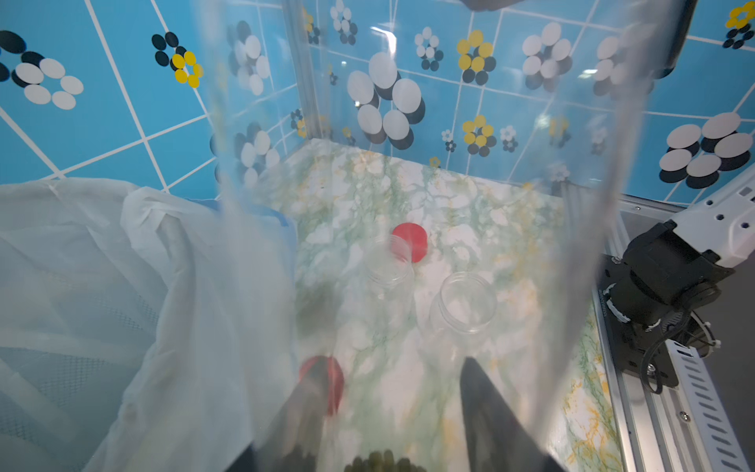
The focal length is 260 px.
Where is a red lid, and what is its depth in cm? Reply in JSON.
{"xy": [410, 231], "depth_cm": 53.5}
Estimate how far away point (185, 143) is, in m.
0.487
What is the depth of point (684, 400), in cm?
32.8
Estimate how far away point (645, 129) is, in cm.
53.7
